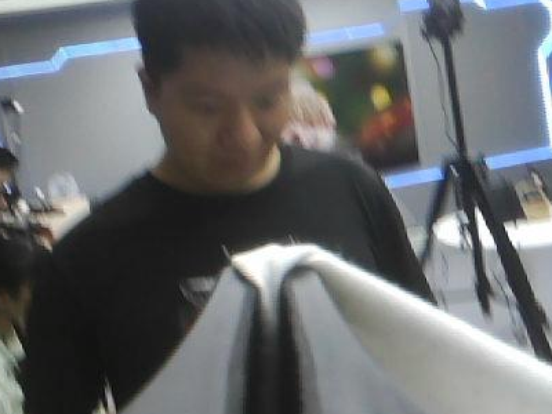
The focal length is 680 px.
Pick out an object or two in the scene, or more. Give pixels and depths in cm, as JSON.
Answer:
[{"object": "T-shirt", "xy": [493, 389], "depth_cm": 13.0}]

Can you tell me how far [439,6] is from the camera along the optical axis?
1540 millimetres

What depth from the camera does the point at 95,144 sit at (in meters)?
4.07

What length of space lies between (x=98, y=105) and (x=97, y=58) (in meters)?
0.28

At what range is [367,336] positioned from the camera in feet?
0.41

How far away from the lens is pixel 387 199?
0.67m

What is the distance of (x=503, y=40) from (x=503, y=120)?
52.2 cm

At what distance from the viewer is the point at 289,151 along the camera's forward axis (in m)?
0.65

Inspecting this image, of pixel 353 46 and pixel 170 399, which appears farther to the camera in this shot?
pixel 353 46

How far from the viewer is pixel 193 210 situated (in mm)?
592

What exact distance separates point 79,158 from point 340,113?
63.38 inches

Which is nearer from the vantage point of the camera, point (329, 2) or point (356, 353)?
point (356, 353)

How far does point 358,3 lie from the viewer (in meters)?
4.22

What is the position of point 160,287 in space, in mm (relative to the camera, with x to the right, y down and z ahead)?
(-94, 66, 569)

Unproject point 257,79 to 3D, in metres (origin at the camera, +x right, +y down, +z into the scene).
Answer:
(-0.014, -0.097, 0.512)

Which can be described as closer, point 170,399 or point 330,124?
point 170,399

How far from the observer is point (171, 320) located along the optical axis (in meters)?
0.56

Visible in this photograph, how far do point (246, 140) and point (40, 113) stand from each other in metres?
3.77
